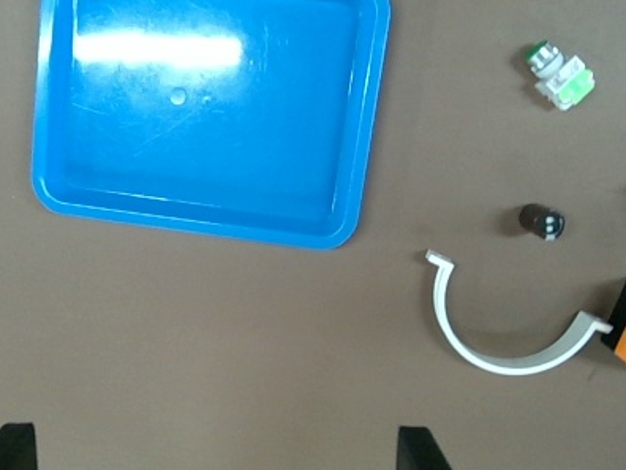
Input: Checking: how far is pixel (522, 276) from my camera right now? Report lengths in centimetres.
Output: 65.4 centimetres
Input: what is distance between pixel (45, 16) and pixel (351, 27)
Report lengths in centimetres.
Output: 29.7 centimetres
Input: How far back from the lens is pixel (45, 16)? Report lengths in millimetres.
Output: 565 millimetres
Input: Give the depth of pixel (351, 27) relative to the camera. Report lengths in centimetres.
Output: 60.2 centimetres
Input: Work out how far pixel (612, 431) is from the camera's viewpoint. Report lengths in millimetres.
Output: 688 millimetres
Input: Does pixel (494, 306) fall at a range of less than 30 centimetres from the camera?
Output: no
